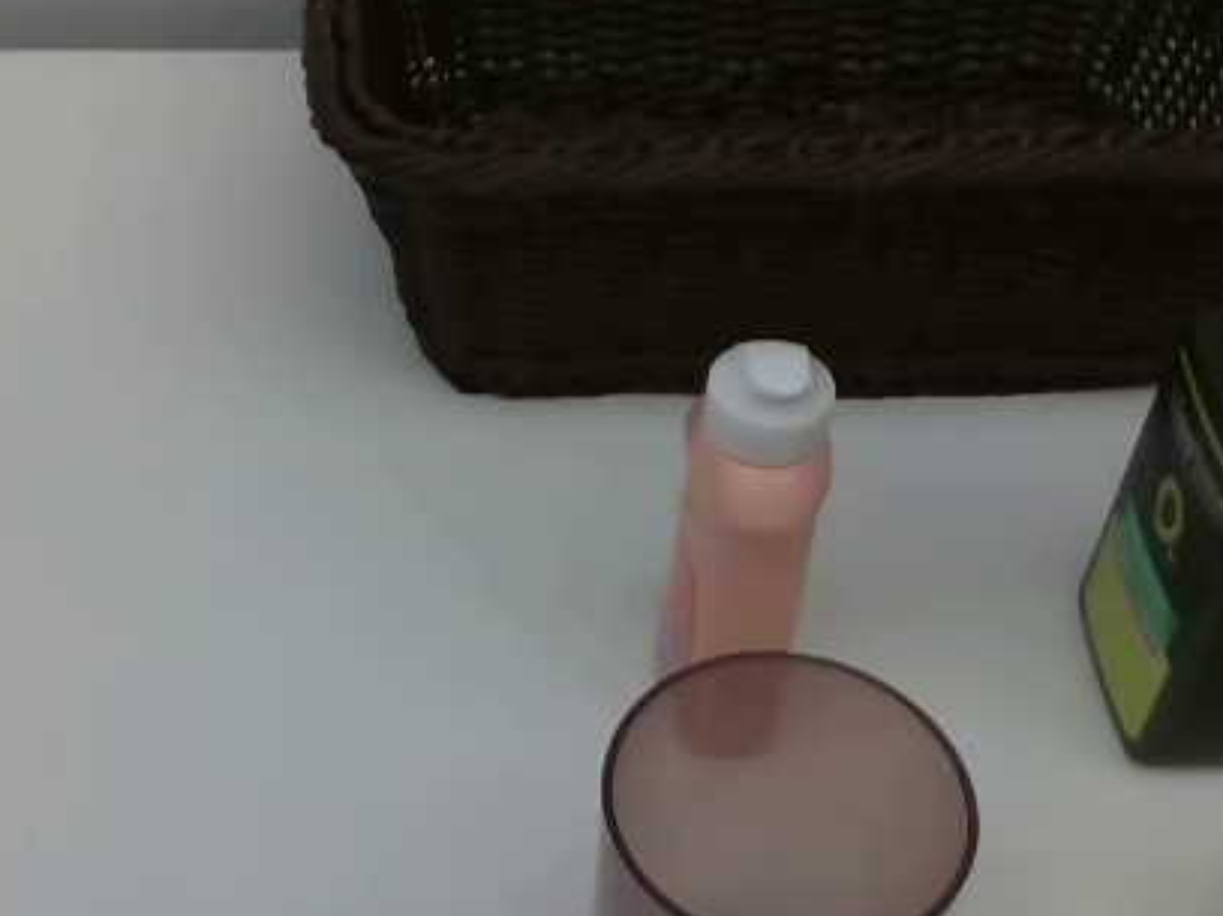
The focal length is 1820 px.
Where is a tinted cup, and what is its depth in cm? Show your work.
Position in the image: (785, 896)
Opposite edges: (598, 892), (943, 912)
Span in pixels = sqrt((943 - 598)**2 + (912 - 892)**2) = 346 px
Actual span ~ 6.5 cm
Distance = focal length * actual span / span in pixels = 1820 * 6.5 / 346 = 34.2 cm
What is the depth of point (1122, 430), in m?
0.566
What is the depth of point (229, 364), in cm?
57.3
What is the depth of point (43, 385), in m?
0.564
